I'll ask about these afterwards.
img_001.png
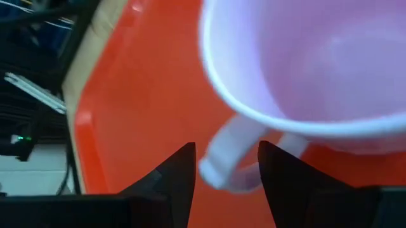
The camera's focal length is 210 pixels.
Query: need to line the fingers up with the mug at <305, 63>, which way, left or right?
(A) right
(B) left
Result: (A) right
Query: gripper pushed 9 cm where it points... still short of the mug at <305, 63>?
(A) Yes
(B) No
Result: (B) No
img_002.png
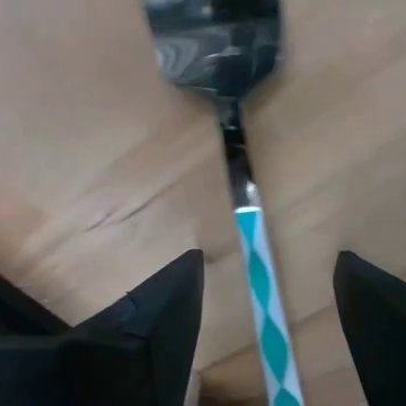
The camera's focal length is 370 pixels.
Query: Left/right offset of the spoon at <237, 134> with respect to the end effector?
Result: Left: 1.1 cm.
